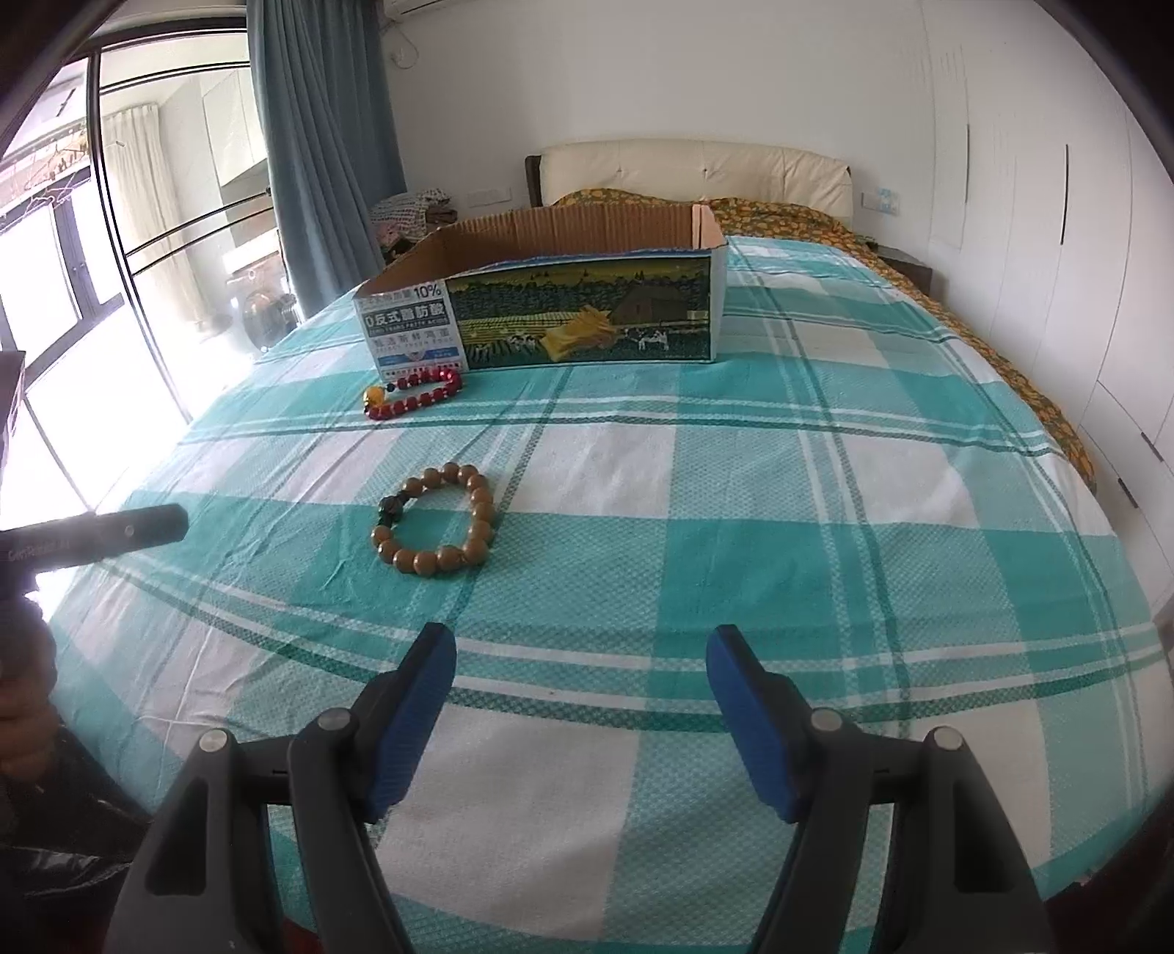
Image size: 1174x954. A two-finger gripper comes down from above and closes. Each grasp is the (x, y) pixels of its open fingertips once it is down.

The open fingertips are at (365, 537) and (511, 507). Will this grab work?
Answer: Yes

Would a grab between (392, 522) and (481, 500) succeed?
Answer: No

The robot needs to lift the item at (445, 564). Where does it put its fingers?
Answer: [[357, 555], [511, 481]]

